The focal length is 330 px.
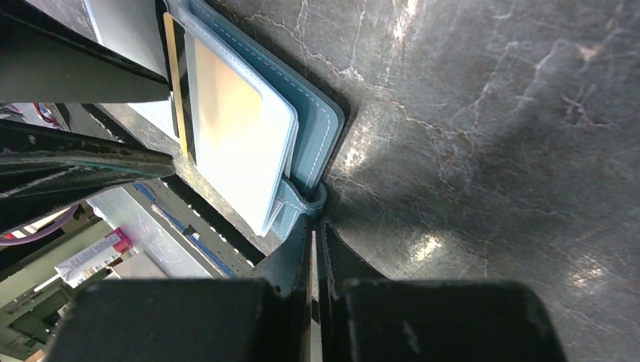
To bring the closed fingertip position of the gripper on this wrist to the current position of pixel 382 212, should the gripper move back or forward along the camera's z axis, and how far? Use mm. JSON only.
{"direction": "back", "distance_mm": 27}

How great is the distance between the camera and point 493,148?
8.1 cm

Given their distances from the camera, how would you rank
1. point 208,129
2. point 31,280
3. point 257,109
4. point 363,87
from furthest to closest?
point 31,280 → point 208,129 → point 257,109 → point 363,87

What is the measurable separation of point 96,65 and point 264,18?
76 mm

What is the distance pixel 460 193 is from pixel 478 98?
0.030 metres

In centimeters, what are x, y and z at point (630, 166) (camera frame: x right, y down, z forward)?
(6.3, -0.3, 6.5)

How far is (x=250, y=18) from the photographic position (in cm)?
10.9

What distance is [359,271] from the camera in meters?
0.083

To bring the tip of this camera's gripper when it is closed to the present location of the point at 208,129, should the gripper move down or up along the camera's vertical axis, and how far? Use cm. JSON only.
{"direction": "up", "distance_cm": 4.2}

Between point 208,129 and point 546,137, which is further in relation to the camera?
point 208,129

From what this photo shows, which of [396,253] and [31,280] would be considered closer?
[396,253]

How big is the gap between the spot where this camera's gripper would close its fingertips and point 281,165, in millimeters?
37

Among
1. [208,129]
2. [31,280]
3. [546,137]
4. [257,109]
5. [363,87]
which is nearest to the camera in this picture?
[546,137]

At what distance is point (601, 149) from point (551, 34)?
0.086ft

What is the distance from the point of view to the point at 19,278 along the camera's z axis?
4.090 metres

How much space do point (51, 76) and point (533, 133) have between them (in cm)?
16.9

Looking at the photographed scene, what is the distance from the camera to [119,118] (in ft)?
0.884

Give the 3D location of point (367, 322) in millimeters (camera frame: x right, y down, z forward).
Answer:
(5, 14, 31)

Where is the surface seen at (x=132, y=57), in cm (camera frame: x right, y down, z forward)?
(-9.6, -6.4, 16.7)

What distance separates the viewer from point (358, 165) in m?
0.117

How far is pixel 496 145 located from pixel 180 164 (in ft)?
0.699

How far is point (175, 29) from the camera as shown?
126 mm

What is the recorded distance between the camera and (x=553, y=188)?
77 millimetres

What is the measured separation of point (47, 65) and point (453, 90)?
5.75 inches

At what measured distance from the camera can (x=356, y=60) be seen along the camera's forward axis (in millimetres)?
92

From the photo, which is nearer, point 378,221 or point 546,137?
point 546,137

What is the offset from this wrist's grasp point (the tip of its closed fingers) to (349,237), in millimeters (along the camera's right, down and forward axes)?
(15, 8, -2)
